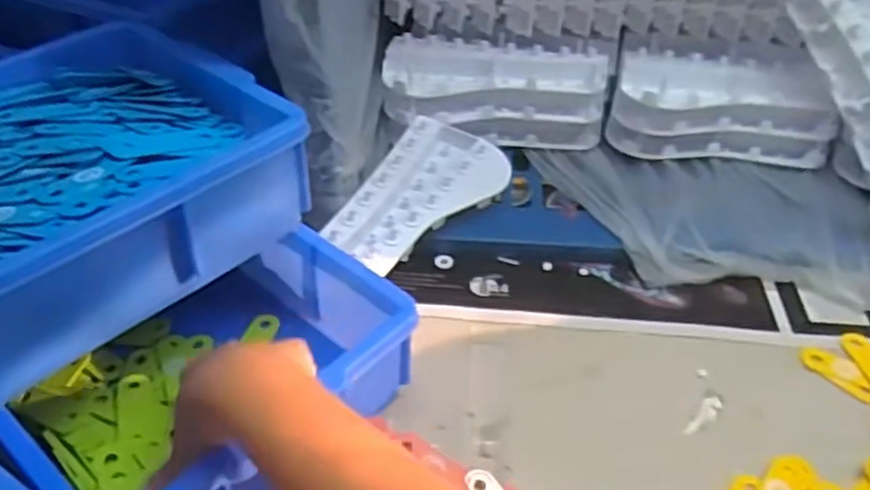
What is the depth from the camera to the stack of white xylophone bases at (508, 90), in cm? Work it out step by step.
Edge pixels: (382, 81), (605, 98)
True size across the view ≈ 23.8 cm
Size in pixels = sqrt((605 - 382)^2 + (98 - 81)^2) = 224 px
Focal length ≈ 710 px
Depth = focal length * true size / size in pixels = 710 * 23.8 / 224 = 75.4 cm
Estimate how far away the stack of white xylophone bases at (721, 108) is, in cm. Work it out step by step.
Edge pixels: (612, 102), (837, 115)
True size across the view ≈ 23.7 cm
Size in pixels = sqrt((837 - 612)^2 + (115 - 102)^2) = 225 px
Depth = focal length * true size / size in pixels = 710 * 23.7 / 225 = 74.8 cm
